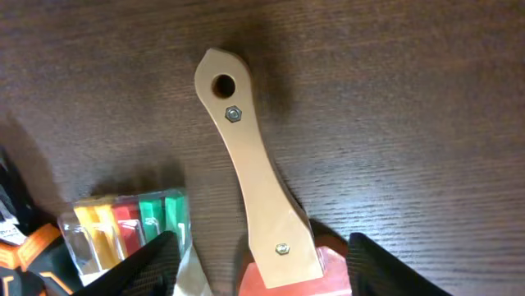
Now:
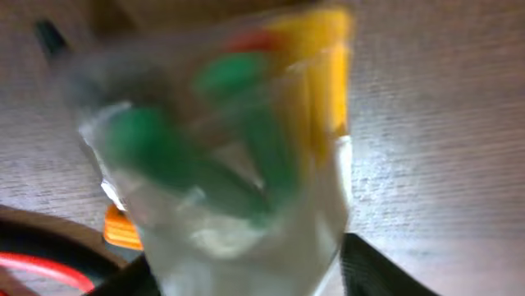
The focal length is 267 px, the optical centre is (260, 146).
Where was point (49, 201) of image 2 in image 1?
out of view
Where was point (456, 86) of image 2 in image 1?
[205, 170]
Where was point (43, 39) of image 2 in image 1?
out of view
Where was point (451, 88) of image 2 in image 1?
[202, 171]
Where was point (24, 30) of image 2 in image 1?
out of view
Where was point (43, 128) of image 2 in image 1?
out of view
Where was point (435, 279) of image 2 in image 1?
out of view
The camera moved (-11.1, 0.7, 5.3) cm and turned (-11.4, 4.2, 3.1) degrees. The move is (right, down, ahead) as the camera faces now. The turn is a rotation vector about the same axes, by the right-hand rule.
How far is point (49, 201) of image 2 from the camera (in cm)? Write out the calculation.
Match in image 1: out of view, so can't triangulate
Depth ≈ 11.4 cm
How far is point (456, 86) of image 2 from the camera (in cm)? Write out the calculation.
Match in image 1: (205, 170)
Lens distortion: small
Corrected for the turn = (205, 170) rotated by (11.4, -4.2, -3.1) degrees = (184, 120)
Parallax in x = 184 - 456 = -272 px
Pixels from centre = 184 - 260 = -76 px
Depth = (focal length * move right - pixels from centre * move ahead) / parallax = (267 * (-11.1) - (-76) * 5.3) / (-272) = (-2963.7 - (-402.8)) / (-272) = -2560.9 / (-272) = 9.4 cm
